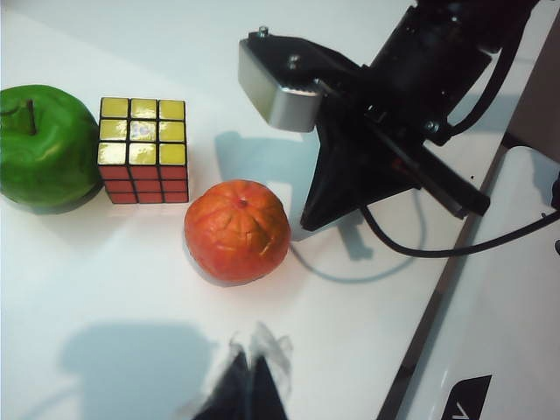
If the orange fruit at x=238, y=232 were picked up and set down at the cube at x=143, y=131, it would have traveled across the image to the left.
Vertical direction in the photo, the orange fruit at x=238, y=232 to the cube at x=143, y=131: up.
